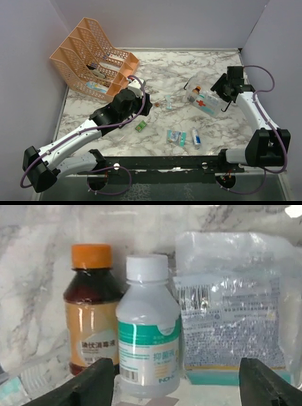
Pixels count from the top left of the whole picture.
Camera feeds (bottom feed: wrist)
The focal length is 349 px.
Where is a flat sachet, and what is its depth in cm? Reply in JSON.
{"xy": [239, 312], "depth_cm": 24.1}
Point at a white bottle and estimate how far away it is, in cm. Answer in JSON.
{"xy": [148, 329], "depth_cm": 23.4}
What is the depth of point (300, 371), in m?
0.255
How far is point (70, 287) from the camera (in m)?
0.253
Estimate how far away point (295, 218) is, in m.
0.230
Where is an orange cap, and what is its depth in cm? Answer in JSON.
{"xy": [92, 256], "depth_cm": 24.5}
